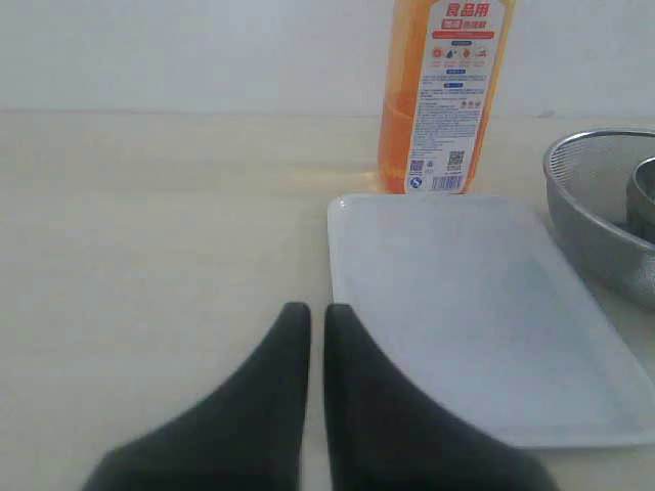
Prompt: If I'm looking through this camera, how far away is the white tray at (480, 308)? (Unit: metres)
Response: 0.367 metres

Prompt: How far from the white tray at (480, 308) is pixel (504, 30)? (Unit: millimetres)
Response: 217 millimetres

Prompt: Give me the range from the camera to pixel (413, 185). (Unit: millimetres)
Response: 481 millimetres

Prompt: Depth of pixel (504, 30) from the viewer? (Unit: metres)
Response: 0.398 metres

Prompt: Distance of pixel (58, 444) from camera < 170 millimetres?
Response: no

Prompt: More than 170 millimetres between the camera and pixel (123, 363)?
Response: yes

